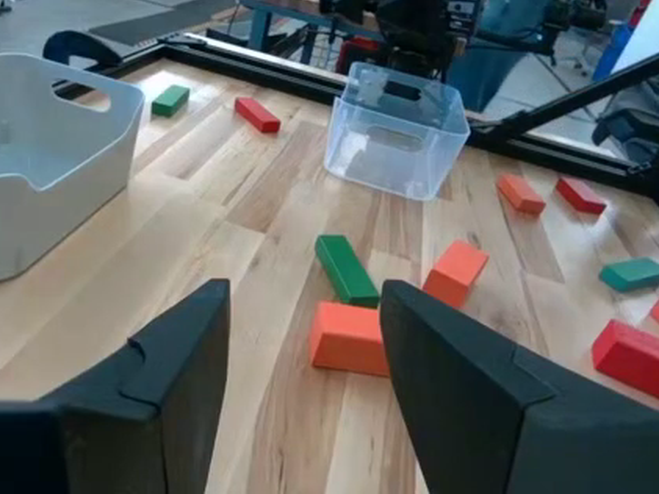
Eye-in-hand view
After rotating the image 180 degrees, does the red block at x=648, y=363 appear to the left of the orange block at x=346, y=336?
yes
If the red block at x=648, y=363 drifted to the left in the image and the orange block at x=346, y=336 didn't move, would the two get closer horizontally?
yes
